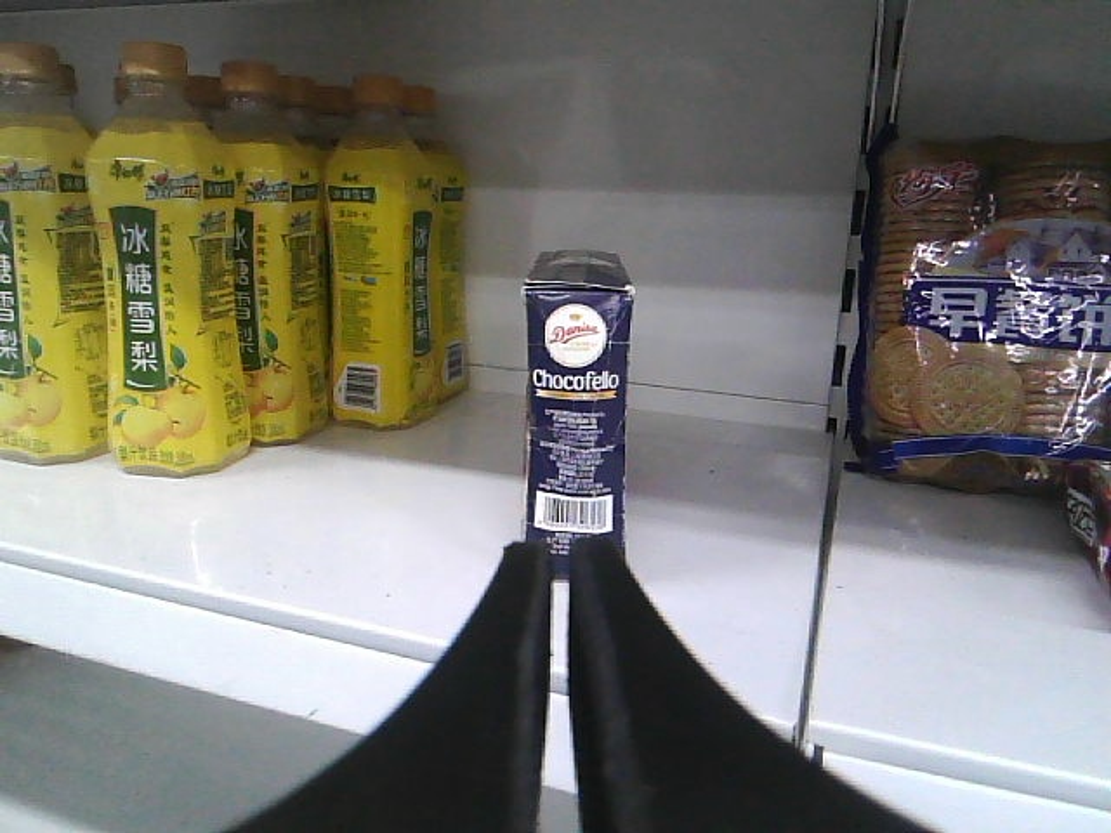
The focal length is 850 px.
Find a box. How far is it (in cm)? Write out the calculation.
Position in the image: (577, 290)
Opposite edges: (528, 413), (625, 413)
Size in pixels = 625 - 528 = 97 px
Real size ≈ 3.7 cm
Distance = focal length × real size / size in pixels = 850 × 3.7 / 97 = 32.4 cm
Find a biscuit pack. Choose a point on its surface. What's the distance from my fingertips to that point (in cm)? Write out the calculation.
Where the fingertips would meet: pixel (554, 602), depth ≈ 12.0 cm
Biscuit pack: pixel (981, 373), depth ≈ 44.3 cm
Ahead = object depth - fingertip depth = 44.3 - 12.0 = 32.3 cm
Right of the fingertips ≈ 22.0 cm
Down from the fingertips ≈ -3.8 cm
Distance = √(ahead² + right² + down²) = √(32.3² + 22.0² + (-3.8)²) = 39.3 cm
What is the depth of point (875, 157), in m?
0.492
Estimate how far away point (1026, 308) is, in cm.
43.6
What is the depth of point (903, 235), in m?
0.468
